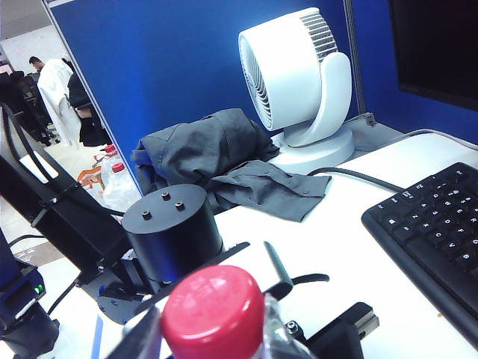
- wrist-cam vertical offset from the gripper axis to the cap at x=216, y=307 (centimetres; use signs: + is down): -0.3
